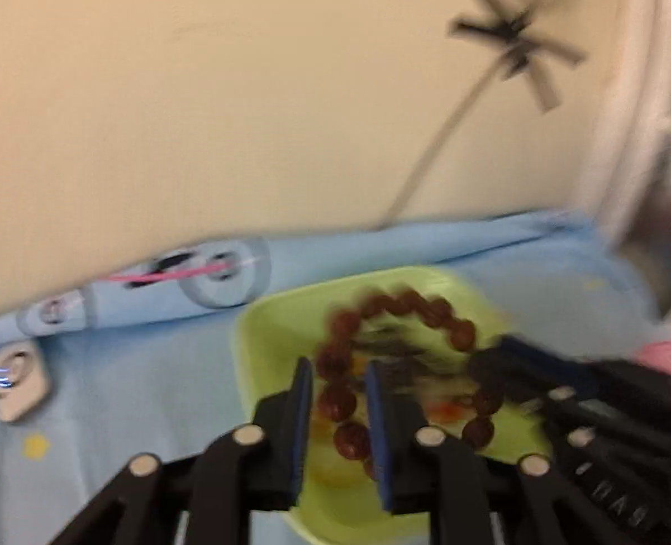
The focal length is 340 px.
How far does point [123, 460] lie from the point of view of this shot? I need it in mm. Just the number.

168

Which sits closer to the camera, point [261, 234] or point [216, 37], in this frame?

point [216, 37]

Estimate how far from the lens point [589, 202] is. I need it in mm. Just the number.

447

